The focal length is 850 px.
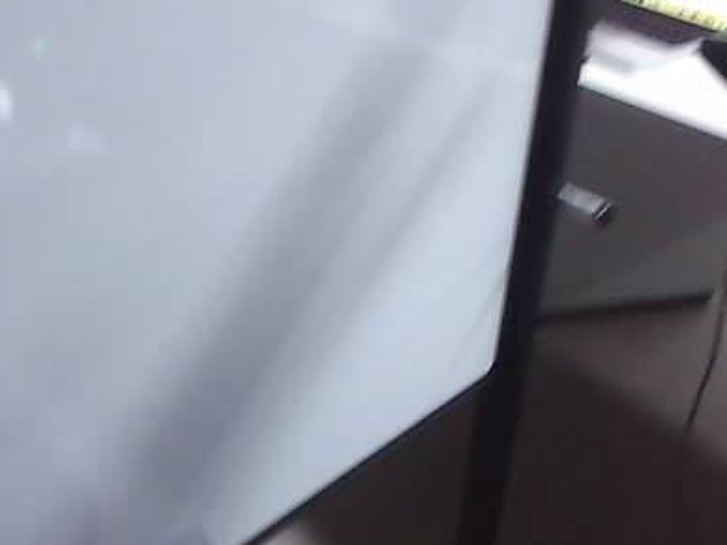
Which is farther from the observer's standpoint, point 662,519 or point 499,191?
point 662,519

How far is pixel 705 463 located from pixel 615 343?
367 mm

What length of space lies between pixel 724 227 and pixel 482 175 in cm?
149.7

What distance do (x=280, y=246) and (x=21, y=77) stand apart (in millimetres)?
193

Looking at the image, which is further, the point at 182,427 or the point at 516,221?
the point at 516,221

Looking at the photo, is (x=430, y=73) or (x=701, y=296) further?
(x=701, y=296)

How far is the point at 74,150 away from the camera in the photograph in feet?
1.272

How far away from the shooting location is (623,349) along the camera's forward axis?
1908mm

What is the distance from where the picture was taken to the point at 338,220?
54.3 centimetres

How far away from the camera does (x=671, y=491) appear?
157.3 cm

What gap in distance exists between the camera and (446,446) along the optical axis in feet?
5.361

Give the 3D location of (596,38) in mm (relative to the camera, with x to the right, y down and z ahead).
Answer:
(357, -359, 1310)

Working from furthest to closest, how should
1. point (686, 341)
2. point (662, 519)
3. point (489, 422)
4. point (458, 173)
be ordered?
point (686, 341) > point (662, 519) > point (489, 422) > point (458, 173)

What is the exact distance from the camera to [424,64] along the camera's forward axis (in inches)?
21.18

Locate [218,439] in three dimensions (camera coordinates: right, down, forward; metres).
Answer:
(-0.094, 0.108, 0.552)

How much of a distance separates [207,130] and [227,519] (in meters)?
0.297

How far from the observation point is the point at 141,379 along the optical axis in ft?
1.571

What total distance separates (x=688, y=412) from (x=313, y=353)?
1372 mm

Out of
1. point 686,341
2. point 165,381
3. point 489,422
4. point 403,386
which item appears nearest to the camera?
point 165,381

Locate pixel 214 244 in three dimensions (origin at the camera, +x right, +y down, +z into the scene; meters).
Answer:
(-0.083, -0.016, 0.473)

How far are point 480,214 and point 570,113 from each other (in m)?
0.104

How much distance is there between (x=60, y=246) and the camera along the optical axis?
404 mm

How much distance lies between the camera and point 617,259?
1924 mm
